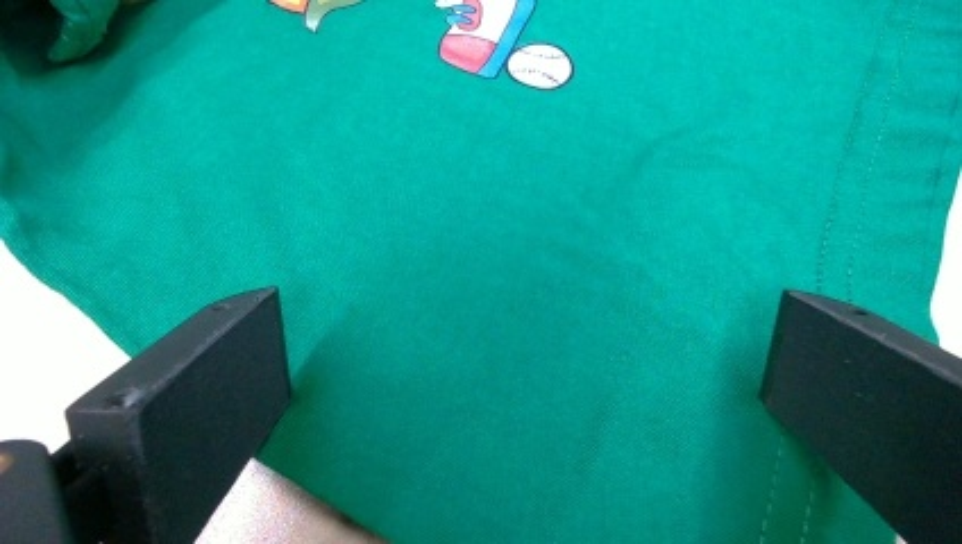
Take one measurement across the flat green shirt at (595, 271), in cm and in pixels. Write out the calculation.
Actual size ≈ 18.3 cm
Edges: (30, 271), (933, 271)
Size in the image = 933 - 30 = 903 px
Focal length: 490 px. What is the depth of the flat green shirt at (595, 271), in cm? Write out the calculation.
Distance = focal length · actual size / size in the image = 490 · 18.3 / 903 = 9.9 cm
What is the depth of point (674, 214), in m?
0.105
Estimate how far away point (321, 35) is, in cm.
13.5
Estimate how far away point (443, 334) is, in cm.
9.3
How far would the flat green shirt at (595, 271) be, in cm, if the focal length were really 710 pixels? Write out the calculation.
Distance = focal length · actual size / size in the image = 710 · 18.3 / 903 = 14.4 cm
